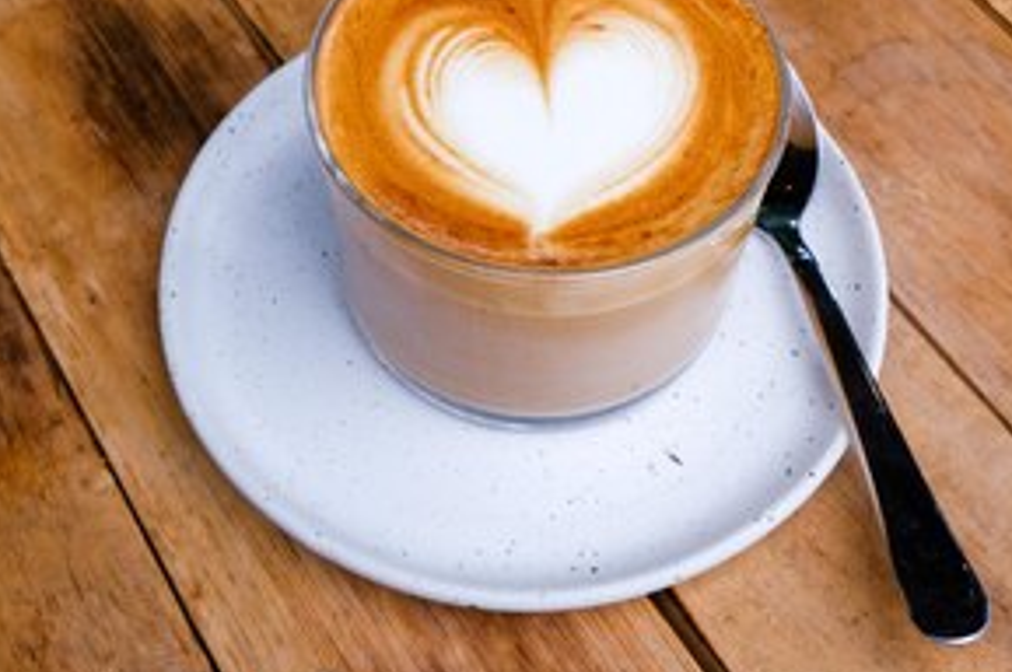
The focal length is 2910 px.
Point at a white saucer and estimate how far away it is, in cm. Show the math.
Pixel: (463, 467)
Edges: (162, 334), (828, 467)
Size in pixels = sqrt((828 - 162)^2 + (467 - 334)^2) = 679 px
Real size: about 13.2 cm
Depth = focal length * real size / size in pixels = 2910 * 13.2 / 679 = 56.6 cm
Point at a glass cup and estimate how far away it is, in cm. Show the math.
Pixel: (523, 302)
Edges: (334, 222), (716, 327)
Size in pixels = sqrt((716 - 334)^2 + (327 - 222)^2) = 396 px
Real size: about 7.5 cm
Depth = focal length * real size / size in pixels = 2910 * 7.5 / 396 = 55.1 cm
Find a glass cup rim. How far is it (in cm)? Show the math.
Pixel: (509, 264)
Edges: (302, 82), (786, 131)
Size in pixels = sqrt((786 - 302)^2 + (131 - 82)^2) = 486 px
Real size: about 8.8 cm
Depth = focal length * real size / size in pixels = 2910 * 8.8 / 486 = 52.7 cm
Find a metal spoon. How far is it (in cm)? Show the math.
Pixel: (870, 414)
Edges: (793, 78), (954, 645)
Size in pixels = sqrt((954 - 793)^2 + (645 - 78)^2) = 589 px
Real size: about 11.3 cm
Depth = focal length * real size / size in pixels = 2910 * 11.3 / 589 = 55.8 cm
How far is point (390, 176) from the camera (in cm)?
55.0
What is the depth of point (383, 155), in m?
0.55
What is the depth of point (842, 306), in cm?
58.9
